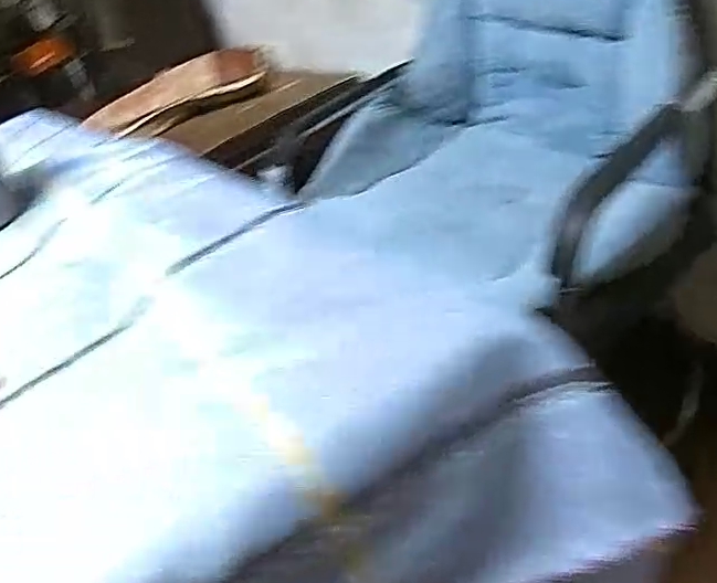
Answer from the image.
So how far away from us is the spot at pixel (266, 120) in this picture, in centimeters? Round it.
Its depth is about 142cm.

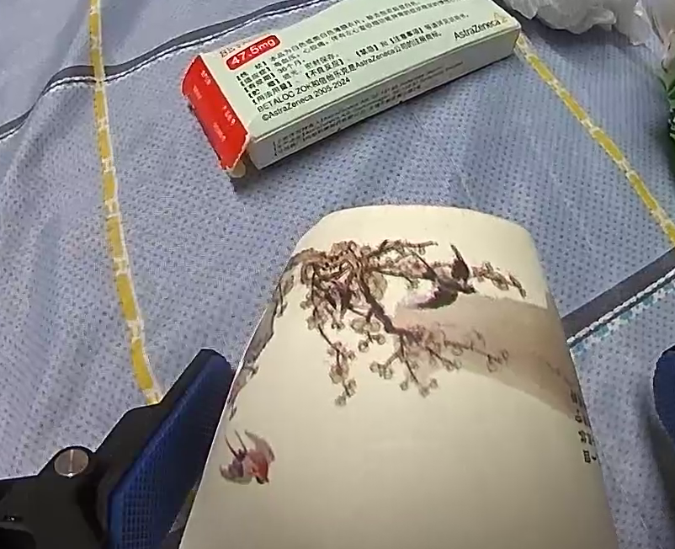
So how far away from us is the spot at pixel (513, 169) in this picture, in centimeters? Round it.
Its depth is about 15cm.

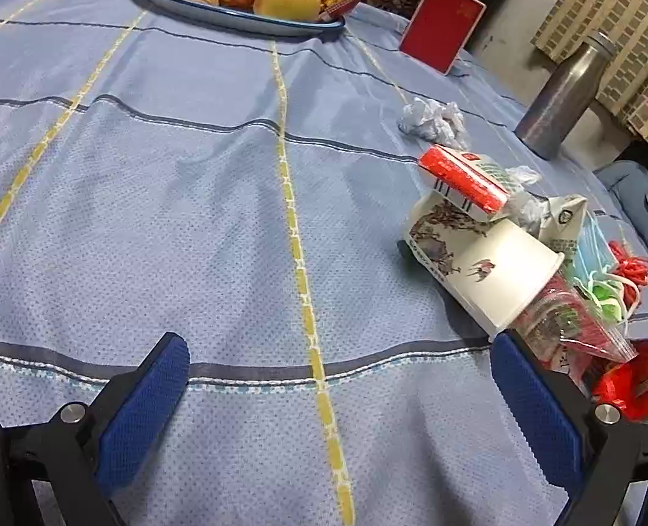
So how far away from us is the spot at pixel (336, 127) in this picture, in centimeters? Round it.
Its depth is about 28cm.

